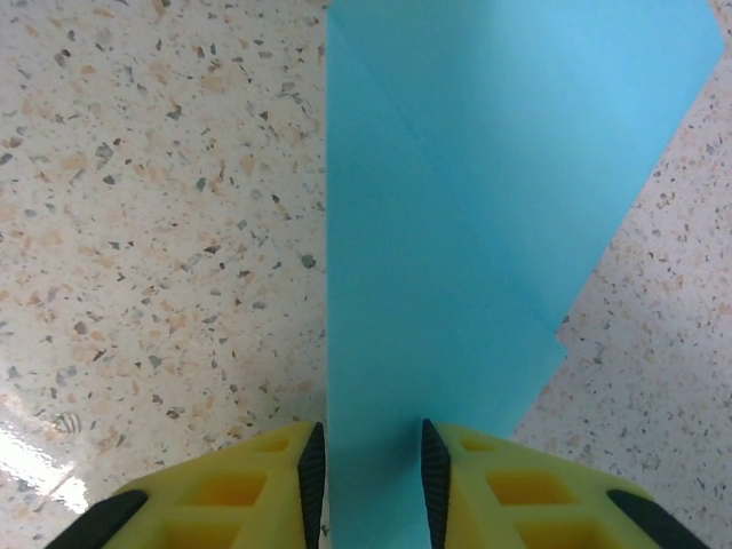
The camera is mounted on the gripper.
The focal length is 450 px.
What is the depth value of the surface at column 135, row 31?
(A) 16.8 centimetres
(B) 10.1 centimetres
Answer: B
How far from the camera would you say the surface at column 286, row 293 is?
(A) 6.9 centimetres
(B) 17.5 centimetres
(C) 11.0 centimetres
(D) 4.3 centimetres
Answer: C
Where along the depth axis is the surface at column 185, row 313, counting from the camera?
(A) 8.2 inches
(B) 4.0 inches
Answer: B
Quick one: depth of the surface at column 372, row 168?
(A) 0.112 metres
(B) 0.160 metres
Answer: A
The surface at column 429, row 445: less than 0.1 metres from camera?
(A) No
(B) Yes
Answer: B
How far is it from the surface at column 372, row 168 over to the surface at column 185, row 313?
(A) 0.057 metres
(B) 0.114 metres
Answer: A
